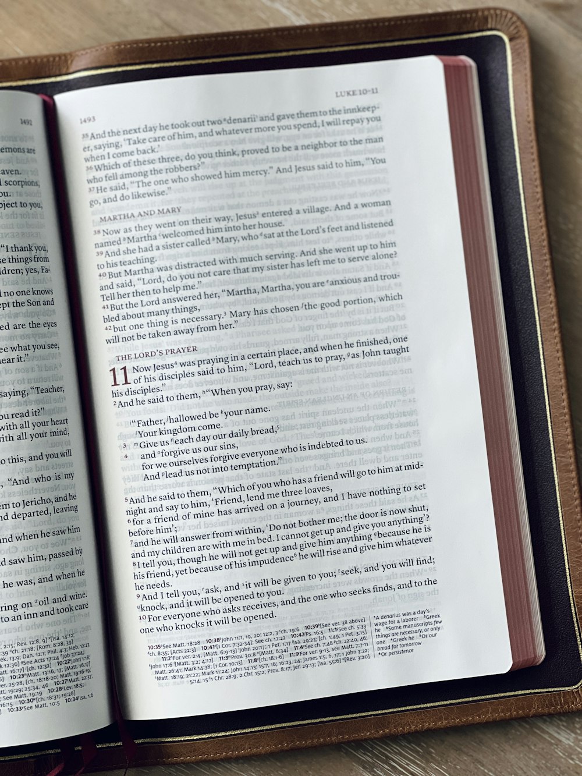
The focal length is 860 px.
**Question:** Let me know the depth of the right page at <284, 383>. Report lengths in millimeters. Digits only.
**Answer:** 283

**Question:** In three-dimensional space, how far apart are the spot at <287, 68> and the right page at <284, 383> (millimeters)? Digits only.
**Answer:** 107

**Question:** distance the spot at <46, 436> and the spot at <244, 361>
Report lengths in millimeters. Digits only.
**Answer:** 68

**Question:** I want to know how far the spot at <381, 519> is from the camera. Report lengths in millimeters. Digits only.
**Answer:** 285

